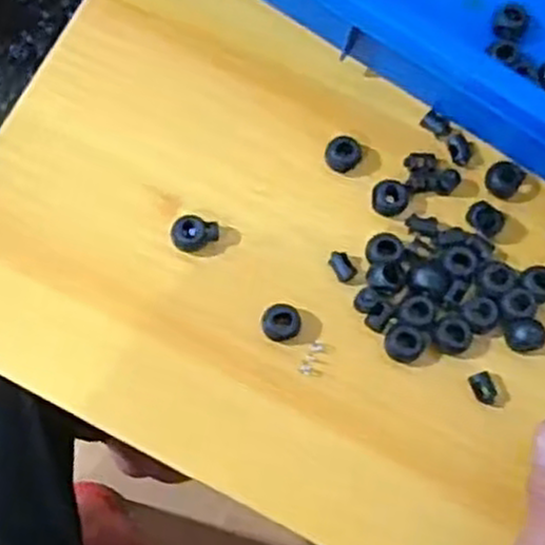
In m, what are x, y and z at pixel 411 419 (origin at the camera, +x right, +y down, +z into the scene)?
(0.061, 0.065, 0.357)

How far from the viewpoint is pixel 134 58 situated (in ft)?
1.295

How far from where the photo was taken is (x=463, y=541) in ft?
1.106

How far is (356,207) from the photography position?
379mm

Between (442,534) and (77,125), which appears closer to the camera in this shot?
(442,534)

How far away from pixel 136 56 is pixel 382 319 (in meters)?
0.178

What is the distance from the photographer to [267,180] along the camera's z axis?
0.384m

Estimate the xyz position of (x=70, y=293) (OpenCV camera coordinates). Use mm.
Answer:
(-94, 10, 360)

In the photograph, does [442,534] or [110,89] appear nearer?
[442,534]

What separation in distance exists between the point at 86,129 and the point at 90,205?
0.038 meters

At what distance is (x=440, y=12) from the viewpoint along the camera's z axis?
0.406 meters

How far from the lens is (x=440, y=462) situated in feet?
1.151

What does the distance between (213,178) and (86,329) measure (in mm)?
94

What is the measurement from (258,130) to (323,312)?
0.317ft

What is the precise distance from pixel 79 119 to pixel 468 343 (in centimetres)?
20.9

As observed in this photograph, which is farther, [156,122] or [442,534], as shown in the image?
[156,122]

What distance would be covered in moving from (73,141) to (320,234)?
0.414ft

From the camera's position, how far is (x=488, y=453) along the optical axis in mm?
351

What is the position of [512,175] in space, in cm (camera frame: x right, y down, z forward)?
(11.0, -4.5, 38.2)

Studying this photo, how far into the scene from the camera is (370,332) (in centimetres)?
36.4

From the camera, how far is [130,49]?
396 millimetres
